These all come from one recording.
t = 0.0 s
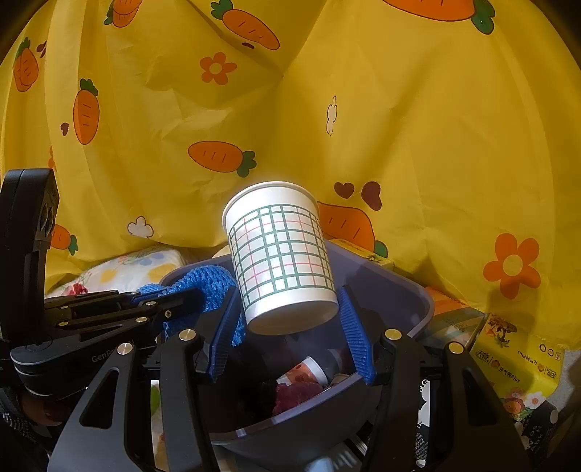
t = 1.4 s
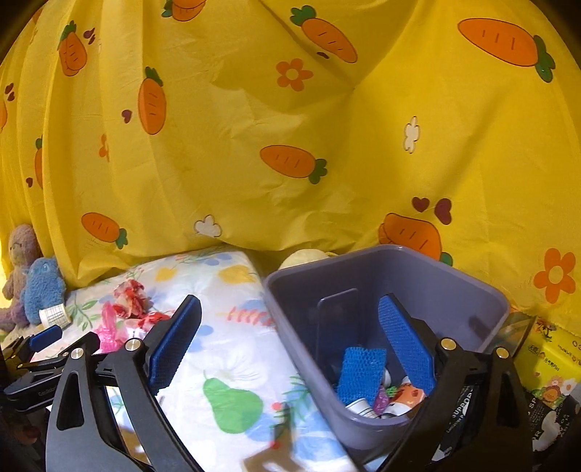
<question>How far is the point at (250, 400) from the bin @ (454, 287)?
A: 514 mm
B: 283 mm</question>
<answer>B: 283 mm</answer>
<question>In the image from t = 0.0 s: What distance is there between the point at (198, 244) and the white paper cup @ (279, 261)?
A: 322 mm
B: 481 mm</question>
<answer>B: 481 mm</answer>
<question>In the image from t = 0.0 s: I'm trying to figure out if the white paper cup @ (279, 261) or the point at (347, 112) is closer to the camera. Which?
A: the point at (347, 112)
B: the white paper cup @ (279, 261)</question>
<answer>B: the white paper cup @ (279, 261)</answer>
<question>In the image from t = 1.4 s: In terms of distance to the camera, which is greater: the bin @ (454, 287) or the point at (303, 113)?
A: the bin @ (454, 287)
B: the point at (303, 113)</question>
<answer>B: the point at (303, 113)</answer>
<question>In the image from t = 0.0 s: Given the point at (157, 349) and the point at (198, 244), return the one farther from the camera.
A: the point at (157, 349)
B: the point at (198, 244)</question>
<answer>B: the point at (198, 244)</answer>
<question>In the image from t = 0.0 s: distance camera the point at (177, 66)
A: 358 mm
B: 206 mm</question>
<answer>A: 358 mm</answer>
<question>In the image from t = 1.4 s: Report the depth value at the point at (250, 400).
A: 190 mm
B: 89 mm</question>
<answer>A: 190 mm</answer>
